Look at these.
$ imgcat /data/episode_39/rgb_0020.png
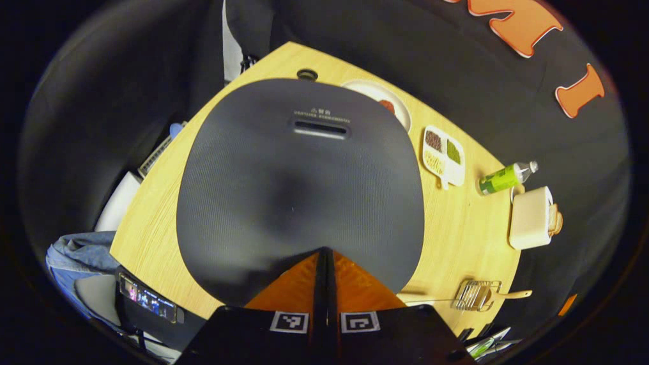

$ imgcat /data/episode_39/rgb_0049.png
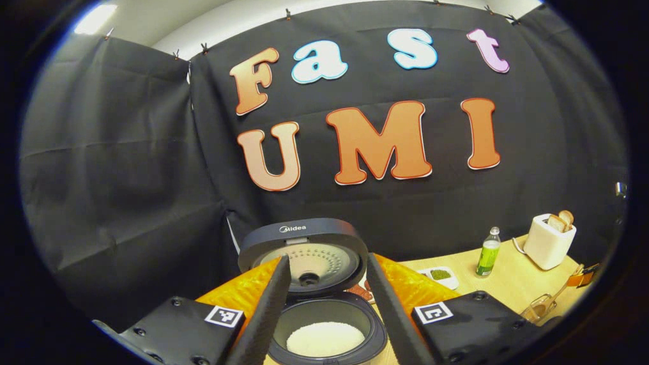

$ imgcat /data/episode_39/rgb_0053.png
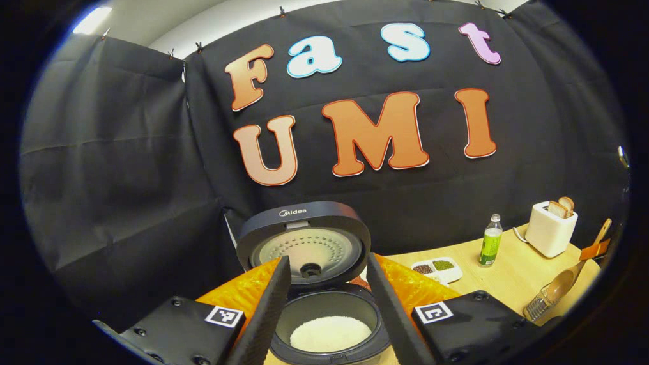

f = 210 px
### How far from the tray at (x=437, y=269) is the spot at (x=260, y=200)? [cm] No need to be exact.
87 centimeters

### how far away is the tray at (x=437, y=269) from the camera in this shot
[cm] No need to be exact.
54 centimeters

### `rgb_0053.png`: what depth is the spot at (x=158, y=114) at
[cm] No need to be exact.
70 centimeters

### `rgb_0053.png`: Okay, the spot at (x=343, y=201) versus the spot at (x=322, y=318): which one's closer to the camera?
the spot at (x=322, y=318)

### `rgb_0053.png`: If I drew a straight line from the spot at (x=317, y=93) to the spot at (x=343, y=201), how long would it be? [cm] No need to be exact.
51 centimeters

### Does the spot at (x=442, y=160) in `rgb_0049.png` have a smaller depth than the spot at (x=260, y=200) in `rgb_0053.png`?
yes

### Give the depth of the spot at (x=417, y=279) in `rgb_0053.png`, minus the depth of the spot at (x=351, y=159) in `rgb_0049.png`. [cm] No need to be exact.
-67 centimeters

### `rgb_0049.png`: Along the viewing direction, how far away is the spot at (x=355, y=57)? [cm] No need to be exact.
67 centimeters

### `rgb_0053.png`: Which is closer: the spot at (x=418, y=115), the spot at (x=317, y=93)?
the spot at (x=418, y=115)

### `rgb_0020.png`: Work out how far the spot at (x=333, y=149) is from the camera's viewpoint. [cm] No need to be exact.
18 centimeters

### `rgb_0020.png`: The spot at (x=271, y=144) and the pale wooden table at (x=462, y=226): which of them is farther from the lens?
the pale wooden table at (x=462, y=226)

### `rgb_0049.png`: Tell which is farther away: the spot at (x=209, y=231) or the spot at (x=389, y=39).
the spot at (x=209, y=231)

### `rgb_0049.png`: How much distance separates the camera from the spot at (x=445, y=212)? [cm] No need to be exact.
65 centimeters

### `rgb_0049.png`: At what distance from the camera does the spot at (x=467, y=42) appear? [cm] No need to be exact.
46 centimeters

